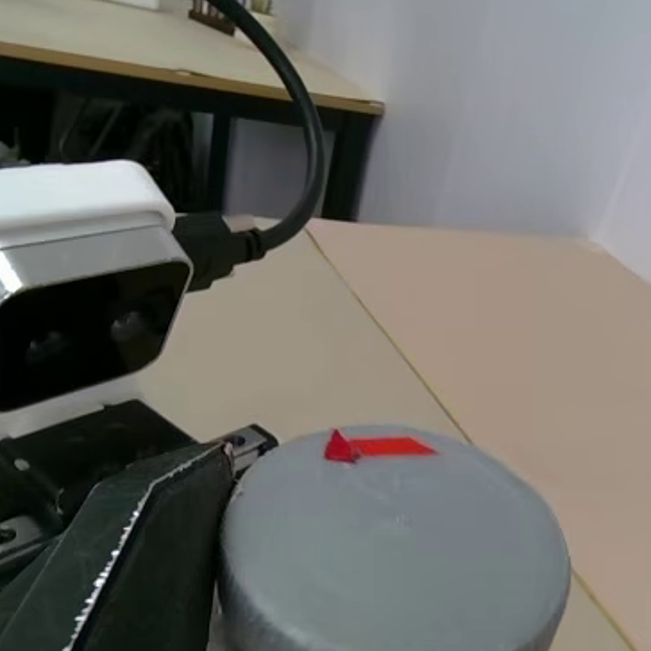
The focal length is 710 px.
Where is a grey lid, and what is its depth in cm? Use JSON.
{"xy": [390, 549], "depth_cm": 8.6}
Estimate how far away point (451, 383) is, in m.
0.514
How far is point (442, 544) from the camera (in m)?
0.088
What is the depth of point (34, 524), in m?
0.147
